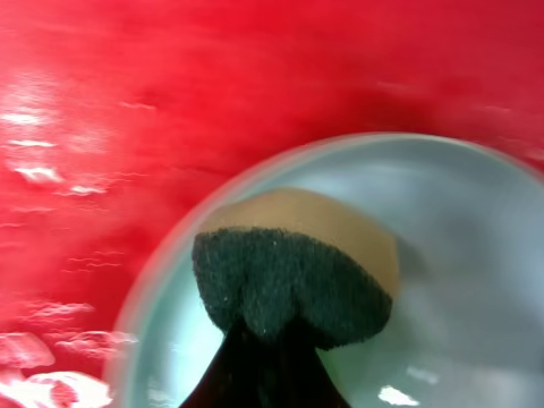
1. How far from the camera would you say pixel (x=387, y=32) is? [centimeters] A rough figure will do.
13cm
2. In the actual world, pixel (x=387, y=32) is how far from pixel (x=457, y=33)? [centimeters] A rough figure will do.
3cm
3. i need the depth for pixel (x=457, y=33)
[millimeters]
137mm
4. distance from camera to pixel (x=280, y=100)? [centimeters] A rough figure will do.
13cm
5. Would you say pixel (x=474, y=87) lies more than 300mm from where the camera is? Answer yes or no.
no
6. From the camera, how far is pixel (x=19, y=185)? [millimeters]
125mm
